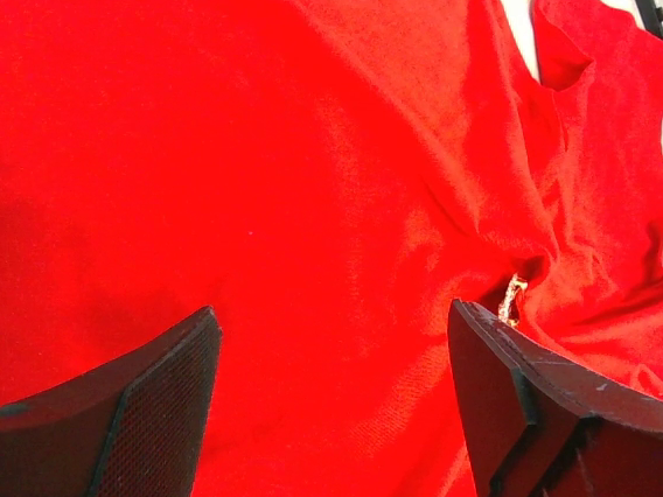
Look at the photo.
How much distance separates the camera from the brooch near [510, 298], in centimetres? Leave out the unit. 24.9
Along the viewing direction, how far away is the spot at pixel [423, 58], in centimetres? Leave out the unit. 25.6
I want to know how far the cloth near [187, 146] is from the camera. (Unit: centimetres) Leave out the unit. 18.9
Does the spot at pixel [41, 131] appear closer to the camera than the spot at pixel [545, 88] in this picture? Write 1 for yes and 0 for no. 1
